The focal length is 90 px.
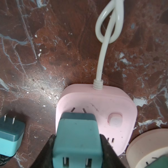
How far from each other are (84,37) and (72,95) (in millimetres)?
65

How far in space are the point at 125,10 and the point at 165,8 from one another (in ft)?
0.14

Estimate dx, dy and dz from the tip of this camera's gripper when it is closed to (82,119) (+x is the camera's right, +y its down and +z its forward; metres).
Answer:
(0.008, -0.016, 0.008)

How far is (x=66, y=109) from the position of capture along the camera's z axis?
11.0 centimetres

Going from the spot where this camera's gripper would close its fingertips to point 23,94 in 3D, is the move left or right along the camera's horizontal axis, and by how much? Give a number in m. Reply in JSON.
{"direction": "left", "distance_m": 0.081}

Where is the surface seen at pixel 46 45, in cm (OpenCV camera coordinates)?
(-4.7, -4.5, 11.4)

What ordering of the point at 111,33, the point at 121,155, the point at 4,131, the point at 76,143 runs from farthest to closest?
the point at 121,155, the point at 4,131, the point at 111,33, the point at 76,143

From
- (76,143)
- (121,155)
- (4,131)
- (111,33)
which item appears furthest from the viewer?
(121,155)

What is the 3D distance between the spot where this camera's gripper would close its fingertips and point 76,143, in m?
0.02

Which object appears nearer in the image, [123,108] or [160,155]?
[123,108]

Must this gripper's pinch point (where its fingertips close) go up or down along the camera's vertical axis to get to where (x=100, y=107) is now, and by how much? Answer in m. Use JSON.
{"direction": "up", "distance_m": 0.026}

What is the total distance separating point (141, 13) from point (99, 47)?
53 millimetres

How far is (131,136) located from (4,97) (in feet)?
0.71

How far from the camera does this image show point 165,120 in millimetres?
158

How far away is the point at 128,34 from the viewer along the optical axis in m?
0.11

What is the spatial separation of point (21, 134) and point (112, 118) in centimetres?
14.5

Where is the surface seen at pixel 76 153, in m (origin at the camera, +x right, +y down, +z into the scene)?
(-0.006, 0.050, 0.072)

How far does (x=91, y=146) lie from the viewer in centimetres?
7.5

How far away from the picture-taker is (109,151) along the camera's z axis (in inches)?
2.80

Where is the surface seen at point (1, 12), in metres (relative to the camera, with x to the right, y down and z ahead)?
(-0.094, -0.076, 0.100)

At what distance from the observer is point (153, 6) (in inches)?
4.21

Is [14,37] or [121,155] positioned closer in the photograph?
[14,37]

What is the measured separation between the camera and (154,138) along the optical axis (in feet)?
0.49

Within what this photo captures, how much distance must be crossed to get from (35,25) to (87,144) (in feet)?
0.42

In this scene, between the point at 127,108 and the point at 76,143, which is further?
the point at 127,108

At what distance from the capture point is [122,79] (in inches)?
5.23

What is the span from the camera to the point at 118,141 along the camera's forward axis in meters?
0.13
